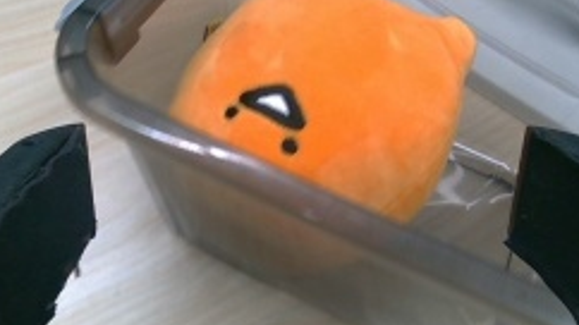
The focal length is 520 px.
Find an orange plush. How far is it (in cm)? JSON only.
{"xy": [321, 84], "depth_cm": 20.4}
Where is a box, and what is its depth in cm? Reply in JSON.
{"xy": [541, 80], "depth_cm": 31.9}
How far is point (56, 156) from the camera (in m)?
0.079
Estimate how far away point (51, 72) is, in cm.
33.7
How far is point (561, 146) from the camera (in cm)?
8.0
